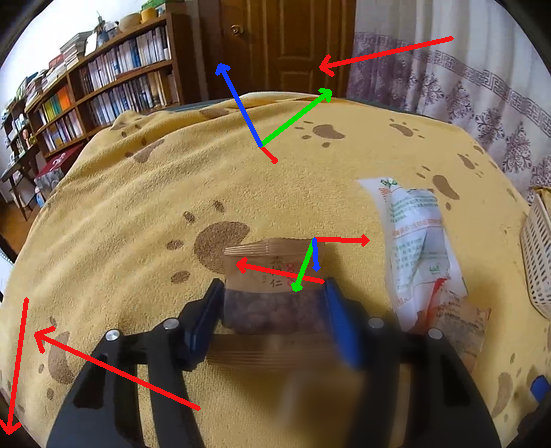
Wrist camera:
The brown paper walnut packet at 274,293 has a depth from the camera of 10.5 cm.
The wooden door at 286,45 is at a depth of 81.9 cm.
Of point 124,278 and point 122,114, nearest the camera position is point 124,278.
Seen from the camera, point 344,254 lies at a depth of 14.0 cm.
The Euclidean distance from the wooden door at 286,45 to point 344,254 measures 119.9 cm.
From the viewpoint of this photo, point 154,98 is 87.3 cm away.
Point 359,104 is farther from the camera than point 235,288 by 21.6 cm.
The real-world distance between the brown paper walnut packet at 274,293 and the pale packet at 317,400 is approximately 6.7 cm.
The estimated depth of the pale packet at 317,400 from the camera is 8.3 cm.
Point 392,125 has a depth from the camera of 27.7 cm.
